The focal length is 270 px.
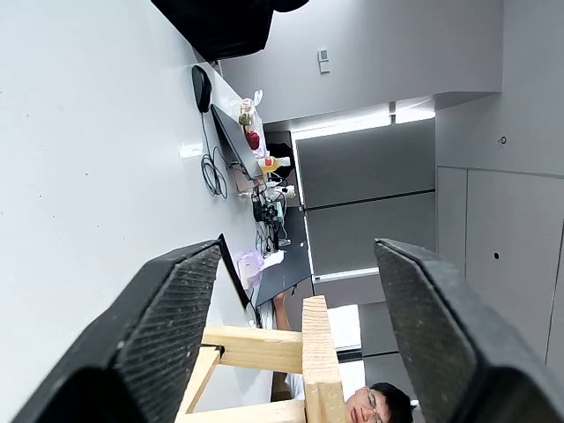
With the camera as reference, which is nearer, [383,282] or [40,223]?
[383,282]

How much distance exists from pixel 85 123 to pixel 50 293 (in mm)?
179

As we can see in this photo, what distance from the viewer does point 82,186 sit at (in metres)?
0.27

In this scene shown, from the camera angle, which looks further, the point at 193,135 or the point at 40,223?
the point at 193,135

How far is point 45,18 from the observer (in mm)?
244

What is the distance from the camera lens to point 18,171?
8.21 inches

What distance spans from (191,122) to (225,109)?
39.0cm

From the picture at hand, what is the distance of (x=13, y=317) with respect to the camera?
0.19m

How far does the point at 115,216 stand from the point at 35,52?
0.17 metres

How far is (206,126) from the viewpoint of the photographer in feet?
2.33

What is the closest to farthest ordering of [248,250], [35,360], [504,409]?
1. [504,409]
2. [35,360]
3. [248,250]

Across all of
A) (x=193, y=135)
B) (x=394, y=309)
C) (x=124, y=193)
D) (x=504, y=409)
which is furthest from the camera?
(x=193, y=135)

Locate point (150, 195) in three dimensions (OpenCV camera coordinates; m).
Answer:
(-0.208, -0.050, 0.393)

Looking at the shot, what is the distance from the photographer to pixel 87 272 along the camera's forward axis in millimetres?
263

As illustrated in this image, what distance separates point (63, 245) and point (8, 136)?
9.5cm

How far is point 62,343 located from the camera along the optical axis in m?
0.23

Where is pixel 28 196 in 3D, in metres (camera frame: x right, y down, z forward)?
(-0.211, -0.026, 0.214)

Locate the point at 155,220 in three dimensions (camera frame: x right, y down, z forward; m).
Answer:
(-0.203, -0.013, 0.398)

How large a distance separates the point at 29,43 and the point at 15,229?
0.17 meters

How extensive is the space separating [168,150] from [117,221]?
0.20m

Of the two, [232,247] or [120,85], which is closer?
[120,85]

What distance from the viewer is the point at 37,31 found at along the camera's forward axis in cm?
23.5

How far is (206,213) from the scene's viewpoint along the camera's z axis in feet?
2.02
